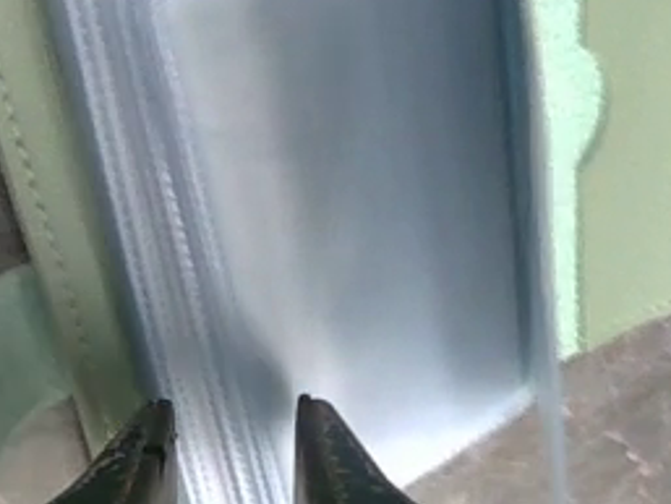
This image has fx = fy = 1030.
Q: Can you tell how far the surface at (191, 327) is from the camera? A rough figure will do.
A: Estimated at 15 cm.
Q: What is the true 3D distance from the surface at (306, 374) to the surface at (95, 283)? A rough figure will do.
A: It's about 4 cm.
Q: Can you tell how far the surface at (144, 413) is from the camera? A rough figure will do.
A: It's 14 cm away.
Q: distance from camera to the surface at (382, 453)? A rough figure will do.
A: I'd say 18 cm.
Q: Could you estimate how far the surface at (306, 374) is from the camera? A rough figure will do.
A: I'd say 16 cm.
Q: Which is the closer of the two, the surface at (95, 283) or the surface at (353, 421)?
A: The surface at (95, 283) is closer.
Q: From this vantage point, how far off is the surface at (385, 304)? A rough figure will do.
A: I'd estimate 17 cm.
